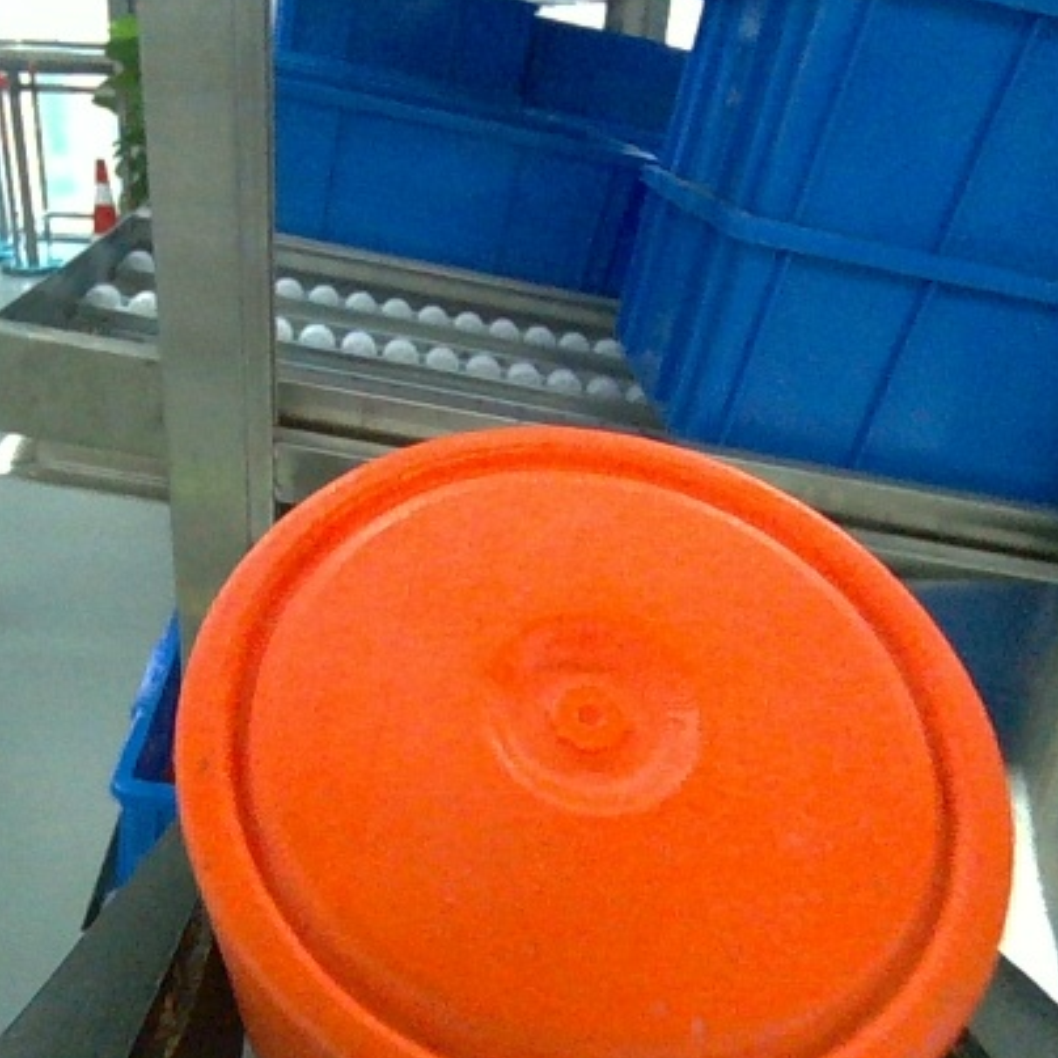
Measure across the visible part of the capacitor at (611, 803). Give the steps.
True size: about 5.1 cm
Edge pixels: (179, 803), (1006, 803)
Size in the image = 1006 - 179 = 827 px
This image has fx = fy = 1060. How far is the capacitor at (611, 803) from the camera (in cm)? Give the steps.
Depth = focal length * true size / size in the image = 1060 * 5.1 / 827 = 6.5 cm
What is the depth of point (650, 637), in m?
0.066
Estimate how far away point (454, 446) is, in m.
0.071
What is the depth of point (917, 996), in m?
0.060
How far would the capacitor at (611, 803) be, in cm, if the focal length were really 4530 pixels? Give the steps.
Depth = focal length * true size / size in the image = 4530 * 5.1 / 827 = 27.9 cm
